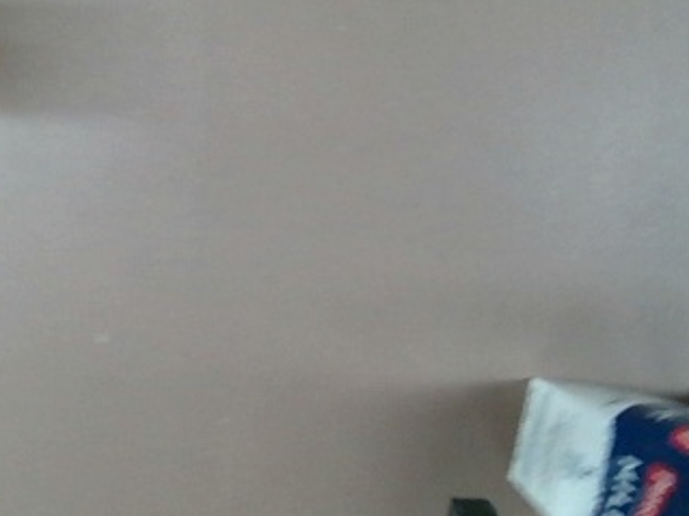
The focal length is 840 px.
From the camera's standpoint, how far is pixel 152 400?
553mm

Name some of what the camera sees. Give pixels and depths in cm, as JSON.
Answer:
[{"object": "milk", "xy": [644, 504], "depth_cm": 43.1}]

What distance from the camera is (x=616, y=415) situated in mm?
476

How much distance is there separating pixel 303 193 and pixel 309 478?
0.628 ft

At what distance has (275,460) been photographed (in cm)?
56.5

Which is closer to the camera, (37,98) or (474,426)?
(37,98)

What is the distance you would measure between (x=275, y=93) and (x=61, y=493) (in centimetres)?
30.4

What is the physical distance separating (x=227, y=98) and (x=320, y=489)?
269 millimetres

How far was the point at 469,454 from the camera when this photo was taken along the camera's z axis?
0.579 m

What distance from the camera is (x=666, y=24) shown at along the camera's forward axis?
573 mm

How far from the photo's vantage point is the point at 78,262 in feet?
1.777

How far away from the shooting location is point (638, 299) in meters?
0.584

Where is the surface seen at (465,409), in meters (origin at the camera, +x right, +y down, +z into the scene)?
(0.080, 0.101, 0.576)

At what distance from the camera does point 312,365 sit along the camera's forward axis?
563 millimetres

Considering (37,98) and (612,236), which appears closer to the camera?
(37,98)

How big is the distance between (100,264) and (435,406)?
9.57 inches

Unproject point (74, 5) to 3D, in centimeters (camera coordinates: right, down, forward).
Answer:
(-17.7, -16.6, 53.0)
